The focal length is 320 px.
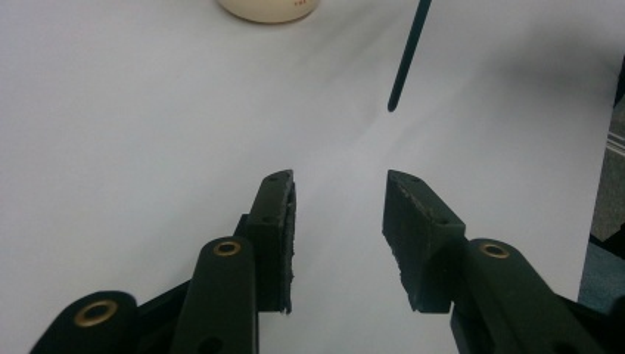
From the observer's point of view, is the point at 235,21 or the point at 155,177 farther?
the point at 235,21

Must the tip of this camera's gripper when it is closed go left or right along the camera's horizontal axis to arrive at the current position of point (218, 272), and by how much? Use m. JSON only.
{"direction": "left", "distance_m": 0.028}

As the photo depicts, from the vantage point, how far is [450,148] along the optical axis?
22.9cm

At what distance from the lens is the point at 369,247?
0.189 meters

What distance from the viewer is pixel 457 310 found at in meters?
0.073

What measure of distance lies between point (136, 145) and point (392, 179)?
0.599 ft

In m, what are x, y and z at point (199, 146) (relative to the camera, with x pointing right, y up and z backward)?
(-0.076, 0.020, -0.215)

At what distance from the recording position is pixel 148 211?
0.190 m

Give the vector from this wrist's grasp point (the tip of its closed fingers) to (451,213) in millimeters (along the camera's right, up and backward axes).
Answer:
(24, -1, 36)

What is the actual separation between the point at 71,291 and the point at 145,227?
4.6 centimetres

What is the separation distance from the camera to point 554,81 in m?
0.271

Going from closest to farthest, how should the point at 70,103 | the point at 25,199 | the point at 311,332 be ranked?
the point at 311,332
the point at 25,199
the point at 70,103

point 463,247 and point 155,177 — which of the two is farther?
point 155,177

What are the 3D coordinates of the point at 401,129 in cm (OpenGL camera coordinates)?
(6.5, 3.5, -23.4)

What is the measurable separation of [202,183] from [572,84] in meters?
0.311

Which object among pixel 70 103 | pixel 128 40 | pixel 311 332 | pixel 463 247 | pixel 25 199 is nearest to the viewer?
pixel 463 247

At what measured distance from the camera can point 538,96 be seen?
26.1 centimetres

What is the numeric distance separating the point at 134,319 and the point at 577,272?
235mm

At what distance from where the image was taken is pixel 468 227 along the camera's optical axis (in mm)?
199

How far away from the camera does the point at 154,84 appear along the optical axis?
9.39 inches

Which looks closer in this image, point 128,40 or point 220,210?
point 220,210

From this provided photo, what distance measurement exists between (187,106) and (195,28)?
0.088 metres

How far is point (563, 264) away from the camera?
0.630 feet

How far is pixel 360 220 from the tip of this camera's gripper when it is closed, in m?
0.088

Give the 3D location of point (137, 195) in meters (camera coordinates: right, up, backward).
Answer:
(-0.107, -0.011, -0.194)

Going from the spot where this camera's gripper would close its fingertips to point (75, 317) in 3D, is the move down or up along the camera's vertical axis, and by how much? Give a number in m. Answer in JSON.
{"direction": "down", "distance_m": 0.017}

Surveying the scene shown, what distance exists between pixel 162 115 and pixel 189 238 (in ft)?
0.312
